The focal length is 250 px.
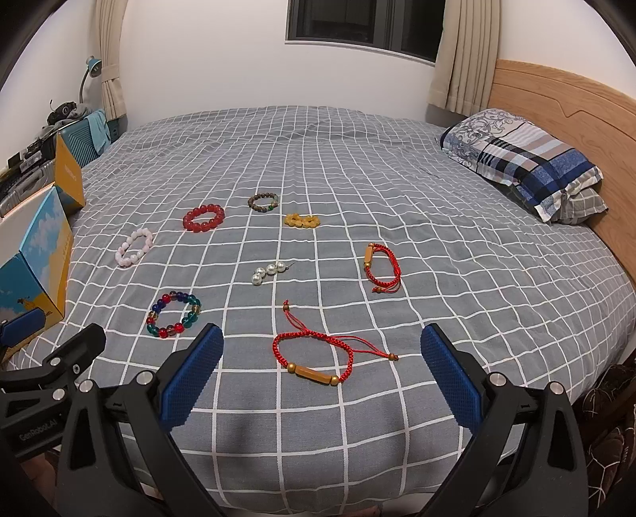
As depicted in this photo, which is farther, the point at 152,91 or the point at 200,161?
the point at 152,91

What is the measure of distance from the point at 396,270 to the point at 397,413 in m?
0.178

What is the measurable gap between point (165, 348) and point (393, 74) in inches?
55.16

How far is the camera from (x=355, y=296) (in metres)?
0.266

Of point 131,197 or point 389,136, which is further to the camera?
point 389,136

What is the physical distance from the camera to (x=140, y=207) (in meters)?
0.379

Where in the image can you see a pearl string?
(269, 271)

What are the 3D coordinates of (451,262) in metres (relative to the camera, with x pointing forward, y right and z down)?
(0.323, 0.184, 0.005)

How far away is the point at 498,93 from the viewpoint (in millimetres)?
799

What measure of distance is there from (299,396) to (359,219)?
283 mm

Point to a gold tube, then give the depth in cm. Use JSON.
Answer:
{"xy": [313, 375], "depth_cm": 18.0}

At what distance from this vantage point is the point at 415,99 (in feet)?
3.478

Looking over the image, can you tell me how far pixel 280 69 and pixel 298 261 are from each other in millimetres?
1141

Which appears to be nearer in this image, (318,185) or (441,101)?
(318,185)

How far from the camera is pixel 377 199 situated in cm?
45.1

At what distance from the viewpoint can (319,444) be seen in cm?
14.3

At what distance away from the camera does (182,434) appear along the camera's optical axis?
0.128m

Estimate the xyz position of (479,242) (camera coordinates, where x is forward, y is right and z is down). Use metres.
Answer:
(0.358, 0.263, -0.029)

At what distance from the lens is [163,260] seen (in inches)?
10.97
